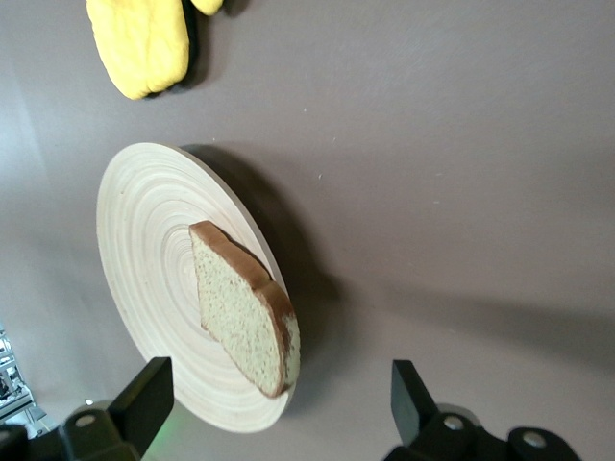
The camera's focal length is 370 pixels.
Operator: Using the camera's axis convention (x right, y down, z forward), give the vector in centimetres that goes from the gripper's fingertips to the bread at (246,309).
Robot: (-3.7, -0.2, 11.4)
